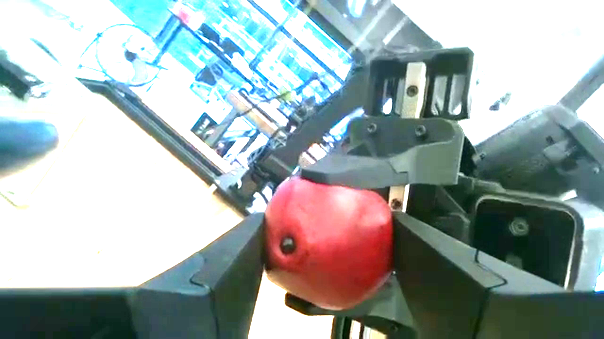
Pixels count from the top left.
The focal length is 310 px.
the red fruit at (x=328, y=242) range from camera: 90 mm
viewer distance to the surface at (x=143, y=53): 3147 mm
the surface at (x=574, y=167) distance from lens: 183 mm
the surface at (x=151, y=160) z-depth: 577 mm
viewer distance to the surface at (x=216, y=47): 4046 mm
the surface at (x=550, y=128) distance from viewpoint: 190 mm
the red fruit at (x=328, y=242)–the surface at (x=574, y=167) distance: 184 mm
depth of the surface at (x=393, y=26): 4090 mm
